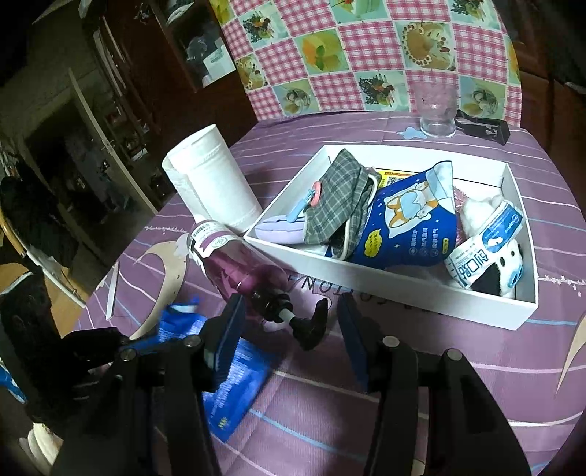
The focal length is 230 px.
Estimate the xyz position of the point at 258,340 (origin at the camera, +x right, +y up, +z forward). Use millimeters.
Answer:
(-28, -88, 185)

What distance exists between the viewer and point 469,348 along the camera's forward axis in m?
0.112

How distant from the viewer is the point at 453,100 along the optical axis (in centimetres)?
25.1

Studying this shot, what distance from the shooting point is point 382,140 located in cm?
36.1

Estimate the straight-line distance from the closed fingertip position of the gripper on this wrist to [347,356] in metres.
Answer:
0.068

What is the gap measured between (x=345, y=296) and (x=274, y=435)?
0.122 m

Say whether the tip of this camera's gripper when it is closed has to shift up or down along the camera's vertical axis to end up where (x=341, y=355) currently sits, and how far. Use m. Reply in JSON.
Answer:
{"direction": "down", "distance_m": 0.049}

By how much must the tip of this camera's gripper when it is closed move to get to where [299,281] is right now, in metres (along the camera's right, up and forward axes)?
(0.008, -0.002, 0.084)

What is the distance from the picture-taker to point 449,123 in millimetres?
282

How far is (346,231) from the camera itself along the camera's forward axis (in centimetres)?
16.9

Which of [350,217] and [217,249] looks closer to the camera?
[350,217]

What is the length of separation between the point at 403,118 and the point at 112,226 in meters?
3.474

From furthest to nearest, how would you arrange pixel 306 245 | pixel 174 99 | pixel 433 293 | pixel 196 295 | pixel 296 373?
pixel 174 99
pixel 196 295
pixel 306 245
pixel 296 373
pixel 433 293

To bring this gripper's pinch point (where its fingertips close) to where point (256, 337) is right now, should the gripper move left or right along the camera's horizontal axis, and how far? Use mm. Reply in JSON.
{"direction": "left", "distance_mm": 32}

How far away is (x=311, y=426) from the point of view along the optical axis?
0.392 ft

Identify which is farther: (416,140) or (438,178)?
(416,140)

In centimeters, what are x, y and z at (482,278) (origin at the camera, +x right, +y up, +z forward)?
(13.0, -2.5, 10.9)

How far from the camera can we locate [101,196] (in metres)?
2.532

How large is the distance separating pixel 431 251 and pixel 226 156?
0.783 feet

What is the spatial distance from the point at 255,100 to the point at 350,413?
76.0 cm

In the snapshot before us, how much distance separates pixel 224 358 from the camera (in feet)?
0.253

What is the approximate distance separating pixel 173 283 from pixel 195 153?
17.8 cm

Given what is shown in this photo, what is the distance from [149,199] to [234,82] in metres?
1.882

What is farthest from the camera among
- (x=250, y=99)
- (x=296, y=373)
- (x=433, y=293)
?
(x=250, y=99)

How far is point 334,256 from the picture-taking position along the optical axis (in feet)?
0.584

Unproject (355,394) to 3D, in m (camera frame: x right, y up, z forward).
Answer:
(0.046, -0.107, 0.127)
